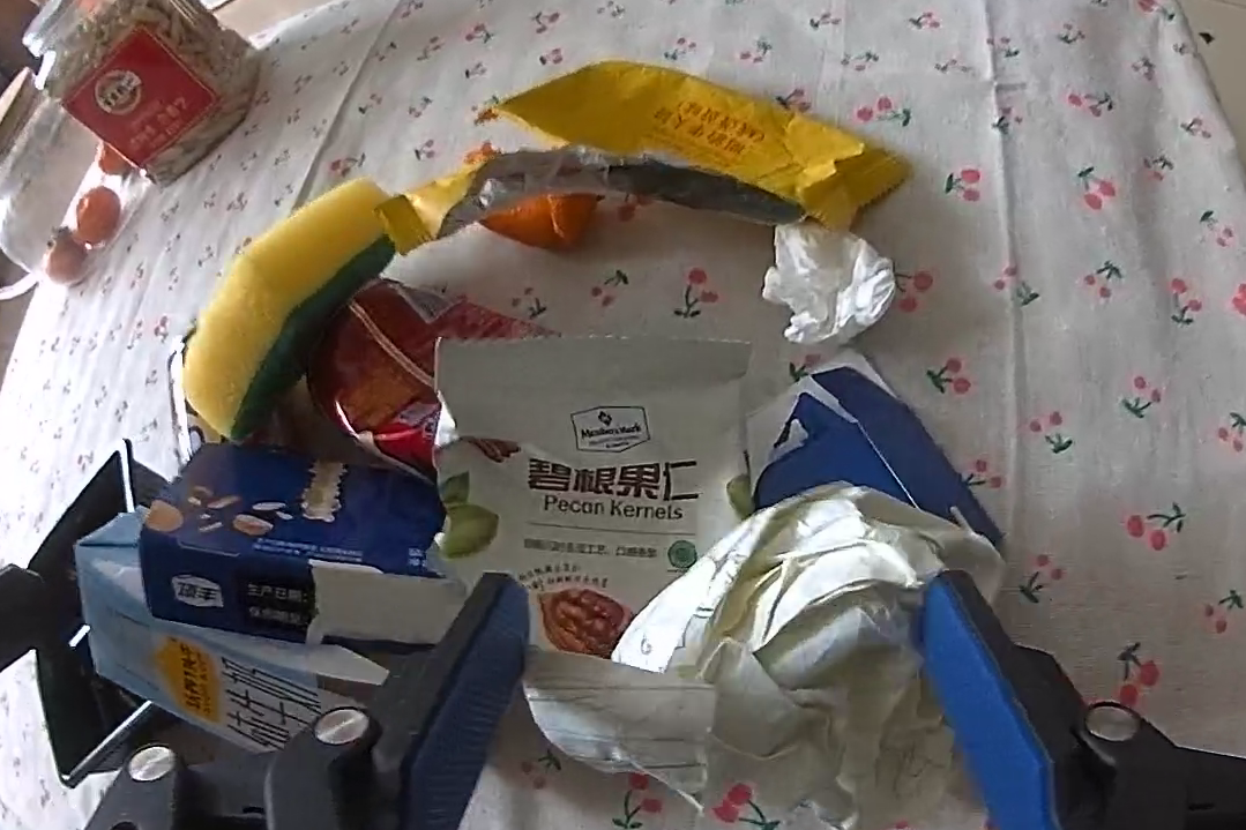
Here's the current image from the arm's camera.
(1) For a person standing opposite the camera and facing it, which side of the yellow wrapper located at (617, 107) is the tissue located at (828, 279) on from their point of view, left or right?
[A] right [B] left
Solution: B
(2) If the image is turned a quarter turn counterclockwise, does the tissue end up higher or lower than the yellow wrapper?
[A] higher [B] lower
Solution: A
